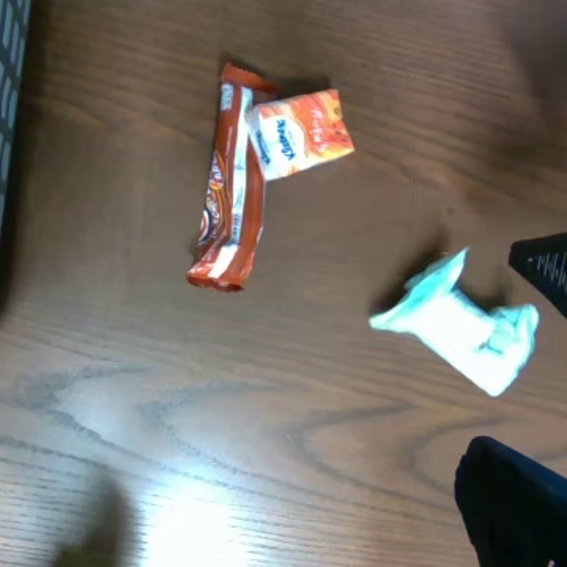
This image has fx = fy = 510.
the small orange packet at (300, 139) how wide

About 5.0 cm.

